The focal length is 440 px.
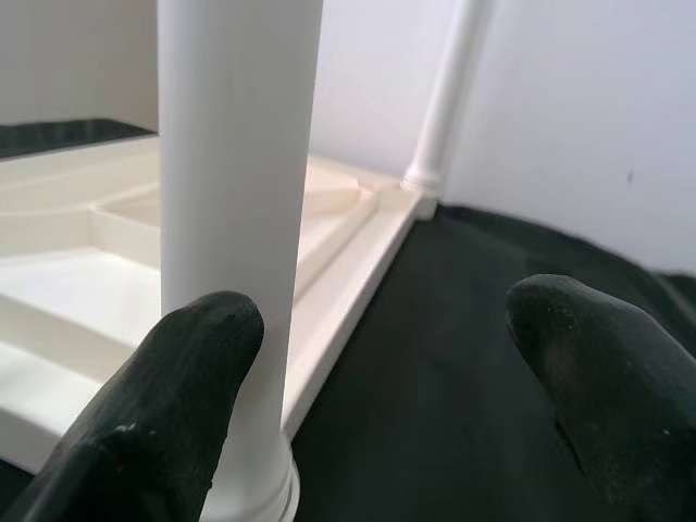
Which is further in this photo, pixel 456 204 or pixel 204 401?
pixel 456 204

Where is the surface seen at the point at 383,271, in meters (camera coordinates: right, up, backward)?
(0.028, -0.013, -0.355)

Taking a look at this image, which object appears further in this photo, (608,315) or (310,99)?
(310,99)

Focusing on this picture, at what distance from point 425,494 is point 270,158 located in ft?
0.475

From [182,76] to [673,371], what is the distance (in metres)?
0.098

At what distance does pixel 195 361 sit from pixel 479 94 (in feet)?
1.709

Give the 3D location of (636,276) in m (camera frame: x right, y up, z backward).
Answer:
(0.287, -0.021, -0.436)

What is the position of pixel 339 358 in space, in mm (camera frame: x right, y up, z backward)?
(-5, -57, -245)

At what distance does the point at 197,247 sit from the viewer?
99 millimetres

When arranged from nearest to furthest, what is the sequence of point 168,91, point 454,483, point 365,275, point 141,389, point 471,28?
1. point 141,389
2. point 168,91
3. point 454,483
4. point 365,275
5. point 471,28

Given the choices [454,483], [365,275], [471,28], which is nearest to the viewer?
[454,483]

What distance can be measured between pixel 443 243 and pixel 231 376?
0.392m

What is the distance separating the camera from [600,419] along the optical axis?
0.068 meters

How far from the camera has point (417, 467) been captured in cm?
18.2

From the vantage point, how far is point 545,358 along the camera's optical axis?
0.085 meters

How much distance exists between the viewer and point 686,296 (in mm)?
415

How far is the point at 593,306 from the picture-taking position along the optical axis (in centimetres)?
7.6

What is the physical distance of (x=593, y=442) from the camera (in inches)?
2.78

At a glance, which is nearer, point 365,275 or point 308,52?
point 308,52

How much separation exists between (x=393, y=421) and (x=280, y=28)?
17.3 cm

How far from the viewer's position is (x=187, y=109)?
0.089 meters

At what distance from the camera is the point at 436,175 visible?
1.714 ft
